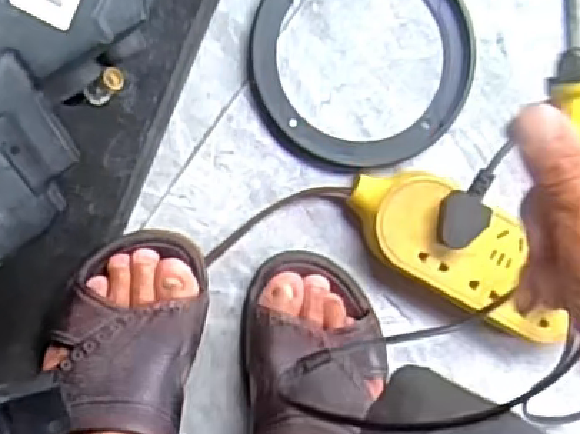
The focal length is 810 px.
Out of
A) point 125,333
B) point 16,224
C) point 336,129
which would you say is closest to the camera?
point 16,224

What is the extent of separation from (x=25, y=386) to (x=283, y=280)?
197 millimetres

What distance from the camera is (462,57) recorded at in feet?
1.900

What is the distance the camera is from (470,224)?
0.544 m

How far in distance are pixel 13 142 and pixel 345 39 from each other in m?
0.263

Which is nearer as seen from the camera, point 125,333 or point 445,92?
point 125,333

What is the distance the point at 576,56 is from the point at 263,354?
29.2cm

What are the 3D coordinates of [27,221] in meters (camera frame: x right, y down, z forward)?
(-0.137, 0.003, 0.419)

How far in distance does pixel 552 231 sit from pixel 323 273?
0.862ft

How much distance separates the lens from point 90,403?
0.511 metres

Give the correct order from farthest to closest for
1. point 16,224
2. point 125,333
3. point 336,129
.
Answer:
1. point 336,129
2. point 125,333
3. point 16,224

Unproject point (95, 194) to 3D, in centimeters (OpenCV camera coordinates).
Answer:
(-13.5, -1.5, 55.9)

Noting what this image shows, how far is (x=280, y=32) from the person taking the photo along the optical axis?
1.859ft

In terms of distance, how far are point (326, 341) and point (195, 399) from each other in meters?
0.109

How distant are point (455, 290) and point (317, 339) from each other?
0.336 feet

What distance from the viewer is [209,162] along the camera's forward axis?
571 mm

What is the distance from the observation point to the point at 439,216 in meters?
0.556

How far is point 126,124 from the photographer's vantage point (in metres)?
0.556

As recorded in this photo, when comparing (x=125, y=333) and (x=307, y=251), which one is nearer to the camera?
(x=125, y=333)

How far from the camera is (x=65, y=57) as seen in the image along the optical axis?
15.93 inches

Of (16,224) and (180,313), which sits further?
(180,313)

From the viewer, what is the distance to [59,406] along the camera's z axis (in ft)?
1.396

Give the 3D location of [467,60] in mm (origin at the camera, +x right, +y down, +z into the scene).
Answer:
(126, -111, 579)
